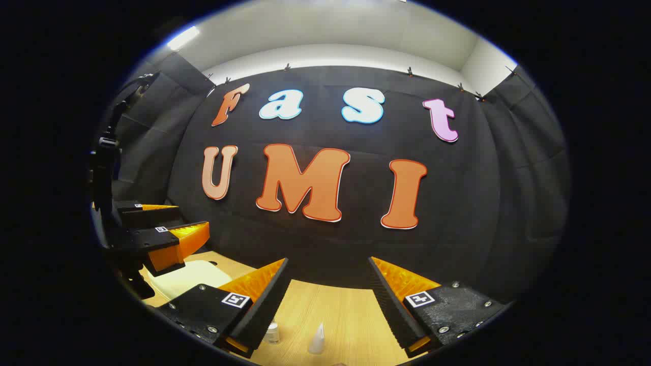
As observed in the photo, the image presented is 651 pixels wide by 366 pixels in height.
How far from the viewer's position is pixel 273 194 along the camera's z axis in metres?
0.615

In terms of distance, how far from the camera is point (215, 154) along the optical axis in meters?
0.660

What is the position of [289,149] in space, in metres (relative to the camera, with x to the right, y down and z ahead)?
(-0.150, -0.172, 0.623)

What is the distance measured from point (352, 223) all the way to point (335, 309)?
15.48 inches

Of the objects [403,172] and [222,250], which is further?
[222,250]

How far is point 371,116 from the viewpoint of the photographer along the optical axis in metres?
0.604

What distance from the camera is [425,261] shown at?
54.9cm

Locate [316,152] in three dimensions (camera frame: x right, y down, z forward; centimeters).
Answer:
(-4.1, -15.4, 61.3)

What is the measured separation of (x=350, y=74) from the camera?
0.631m

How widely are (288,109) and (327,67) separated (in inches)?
14.93

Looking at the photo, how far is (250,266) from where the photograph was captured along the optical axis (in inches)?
25.51

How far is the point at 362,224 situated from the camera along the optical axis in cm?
58.1

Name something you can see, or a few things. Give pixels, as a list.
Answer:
- small clear bottle (272, 333)
- white cone-topped tube (318, 339)
- suitcase (190, 277)

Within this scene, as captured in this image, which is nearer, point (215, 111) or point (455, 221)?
point (455, 221)

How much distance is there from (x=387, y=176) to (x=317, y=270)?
0.525 metres

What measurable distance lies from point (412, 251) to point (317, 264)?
0.401 m

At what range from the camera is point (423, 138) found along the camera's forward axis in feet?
1.874
